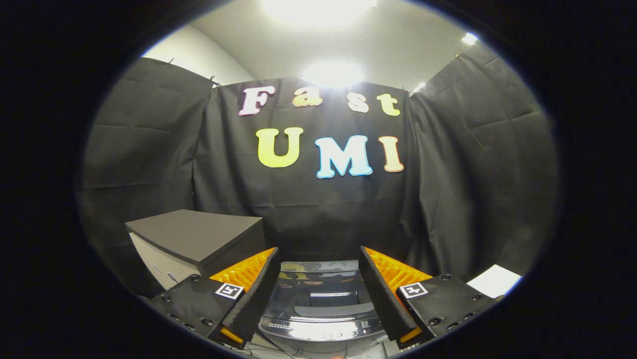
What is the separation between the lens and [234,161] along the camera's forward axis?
96.3 centimetres

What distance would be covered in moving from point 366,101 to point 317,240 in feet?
4.023

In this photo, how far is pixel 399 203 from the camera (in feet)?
3.503

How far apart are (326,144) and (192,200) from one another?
3.287ft

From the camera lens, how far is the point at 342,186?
102.5cm

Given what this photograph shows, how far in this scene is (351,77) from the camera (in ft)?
7.670

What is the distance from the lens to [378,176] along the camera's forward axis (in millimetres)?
1055

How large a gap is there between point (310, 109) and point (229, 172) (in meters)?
0.761

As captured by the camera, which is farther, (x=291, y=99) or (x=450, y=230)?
(x=291, y=99)

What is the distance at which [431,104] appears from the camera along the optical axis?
0.874m

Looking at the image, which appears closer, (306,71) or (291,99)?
(291,99)

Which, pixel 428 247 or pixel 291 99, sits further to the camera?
pixel 291 99

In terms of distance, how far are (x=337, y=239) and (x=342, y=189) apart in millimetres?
377

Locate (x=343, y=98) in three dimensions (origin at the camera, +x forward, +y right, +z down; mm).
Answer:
(1070, 150, -761)

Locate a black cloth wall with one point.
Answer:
(473, 174)

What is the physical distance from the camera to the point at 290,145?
103.8 centimetres

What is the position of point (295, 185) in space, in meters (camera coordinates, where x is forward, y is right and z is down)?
(1.016, -0.176, -0.005)

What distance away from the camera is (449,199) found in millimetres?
737

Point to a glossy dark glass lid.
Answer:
[318,294]

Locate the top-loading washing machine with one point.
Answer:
[321, 331]
